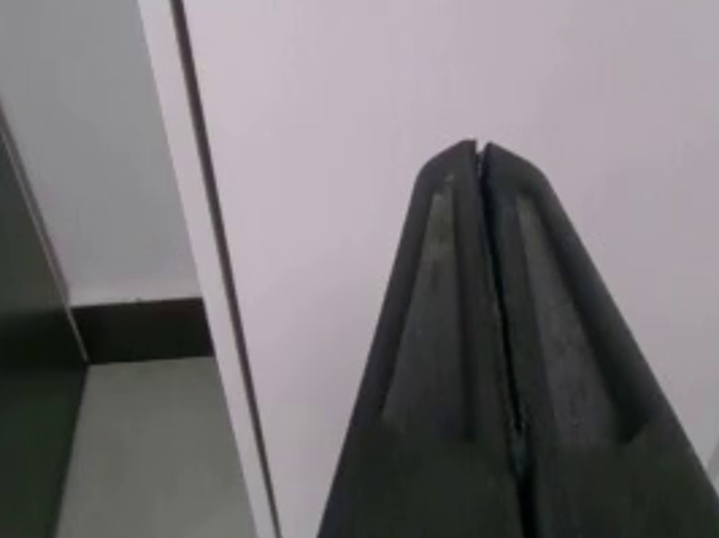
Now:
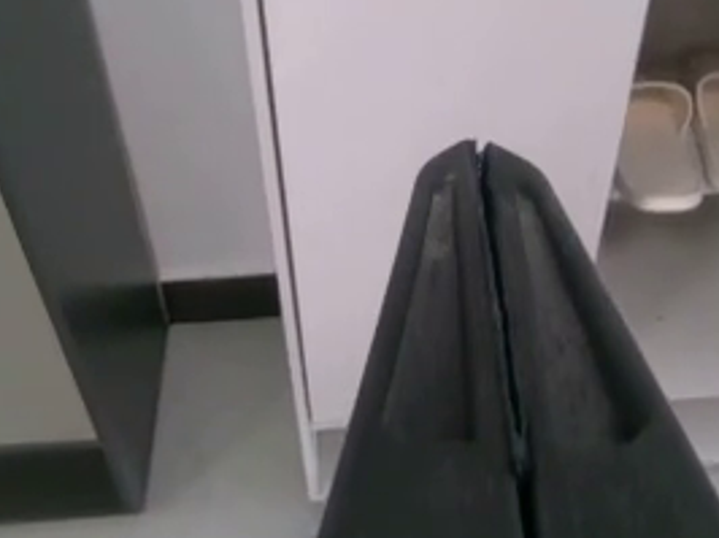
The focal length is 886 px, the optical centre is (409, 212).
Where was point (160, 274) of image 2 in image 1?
[71, 297]
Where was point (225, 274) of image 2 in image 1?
[161, 296]
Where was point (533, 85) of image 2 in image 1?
out of view
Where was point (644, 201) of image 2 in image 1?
out of view
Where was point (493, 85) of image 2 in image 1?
out of view
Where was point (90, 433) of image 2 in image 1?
out of view
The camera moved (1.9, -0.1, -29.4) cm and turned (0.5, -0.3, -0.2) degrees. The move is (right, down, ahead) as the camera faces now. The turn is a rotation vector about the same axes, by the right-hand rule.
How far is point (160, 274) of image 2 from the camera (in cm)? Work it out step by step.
Same point in image 1: (71, 297)
Lens distortion: small
With the camera's turn undone = (71, 297) rotated by (-0.5, 0.3, 0.2) degrees = (76, 303)
Shift in x = 76 − 160 = -84 px
Pixels from centre = 76 − 409 = -333 px
Depth = (focal length × move right − pixels from centre × move ahead) / shift = (886 × 1.9 − (-333) × (-29.4)) / (-84) = (1683.4 − 9790.2) / (-84) = -8106.8 / (-84) = 96.5 cm
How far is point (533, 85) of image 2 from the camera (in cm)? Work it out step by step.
Same point in image 1: out of view, so can't triangulate
Depth by eye ≈ 55.4 cm
